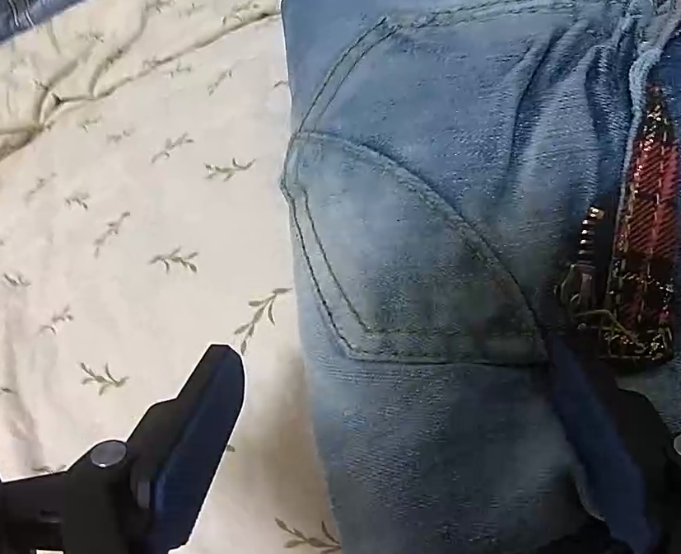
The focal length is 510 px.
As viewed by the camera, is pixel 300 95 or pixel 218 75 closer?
pixel 300 95

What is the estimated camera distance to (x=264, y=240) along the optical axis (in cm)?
18.7

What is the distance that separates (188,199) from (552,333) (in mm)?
166

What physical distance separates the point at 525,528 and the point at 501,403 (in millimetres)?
28

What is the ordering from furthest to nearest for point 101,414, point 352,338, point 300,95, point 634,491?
point 101,414 → point 300,95 → point 352,338 → point 634,491

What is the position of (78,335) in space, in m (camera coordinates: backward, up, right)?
(-0.197, -0.028, -0.113)

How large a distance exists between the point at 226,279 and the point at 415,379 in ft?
0.317

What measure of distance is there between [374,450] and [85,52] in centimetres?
35.7

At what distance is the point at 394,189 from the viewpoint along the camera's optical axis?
0.119 metres

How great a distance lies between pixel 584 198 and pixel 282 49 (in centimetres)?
20.0

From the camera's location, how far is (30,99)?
30.5 cm

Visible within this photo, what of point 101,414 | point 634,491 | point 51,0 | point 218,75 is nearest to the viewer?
point 634,491

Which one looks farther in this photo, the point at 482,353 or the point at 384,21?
the point at 384,21

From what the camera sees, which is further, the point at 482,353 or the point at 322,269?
the point at 322,269

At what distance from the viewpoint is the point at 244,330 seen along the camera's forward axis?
0.171m

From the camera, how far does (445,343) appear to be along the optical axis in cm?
10.9

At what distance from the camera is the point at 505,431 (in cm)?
10.0

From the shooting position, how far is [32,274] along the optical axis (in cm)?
23.0

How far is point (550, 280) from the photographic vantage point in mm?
105

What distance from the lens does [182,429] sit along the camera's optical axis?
0.087 m

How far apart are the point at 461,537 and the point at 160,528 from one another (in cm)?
6.0

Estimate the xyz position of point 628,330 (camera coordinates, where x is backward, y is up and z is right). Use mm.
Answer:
(-98, -13, 63)

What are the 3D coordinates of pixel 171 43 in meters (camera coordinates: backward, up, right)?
(-0.299, 0.152, -0.117)
